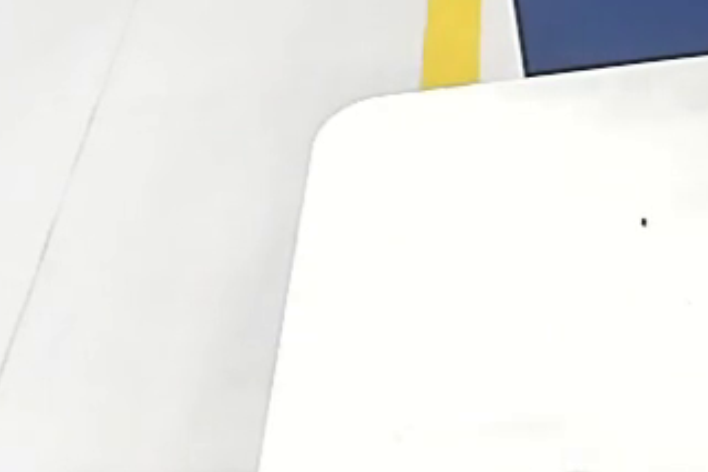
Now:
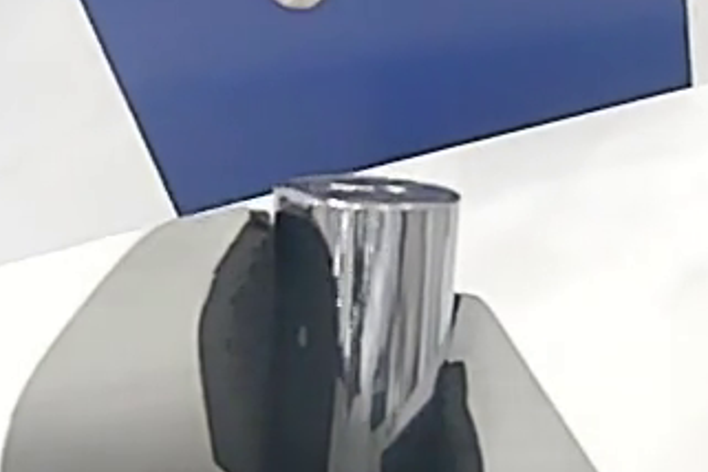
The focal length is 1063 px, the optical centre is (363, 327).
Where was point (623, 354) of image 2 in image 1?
out of view
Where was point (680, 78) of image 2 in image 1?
out of view
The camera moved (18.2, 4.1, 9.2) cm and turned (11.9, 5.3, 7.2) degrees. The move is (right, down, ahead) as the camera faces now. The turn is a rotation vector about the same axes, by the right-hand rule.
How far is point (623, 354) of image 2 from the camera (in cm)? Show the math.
Same point in image 1: out of view, so can't triangulate
Estimated depth ≈ 53.8 cm
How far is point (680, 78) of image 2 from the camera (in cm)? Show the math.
Same point in image 1: out of view, so can't triangulate
Estimated depth ≈ 73.3 cm
